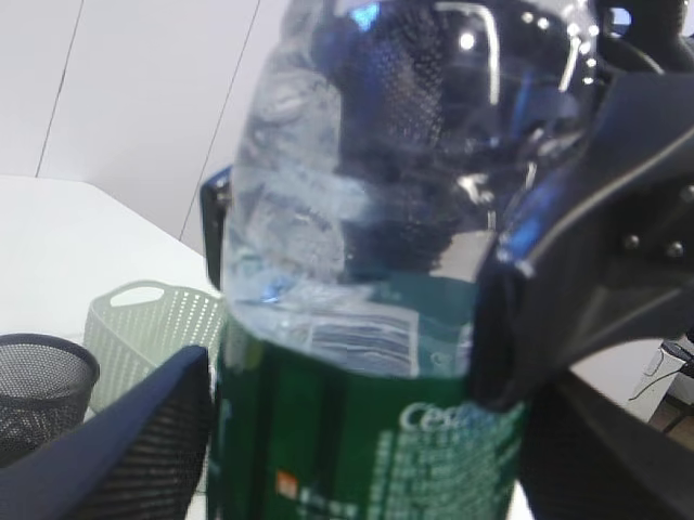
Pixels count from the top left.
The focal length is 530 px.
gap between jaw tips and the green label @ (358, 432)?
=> Approximately 4 centimetres
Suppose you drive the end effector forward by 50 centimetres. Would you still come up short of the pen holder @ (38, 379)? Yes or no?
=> No
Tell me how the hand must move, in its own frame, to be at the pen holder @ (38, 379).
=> Left 23 centimetres, down 16 centimetres and forward 23 centimetres
